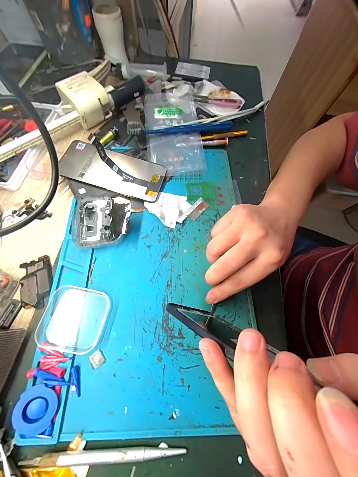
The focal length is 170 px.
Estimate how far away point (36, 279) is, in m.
0.21
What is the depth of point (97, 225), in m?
0.22
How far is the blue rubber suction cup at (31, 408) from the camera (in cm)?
16.4
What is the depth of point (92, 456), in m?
0.15
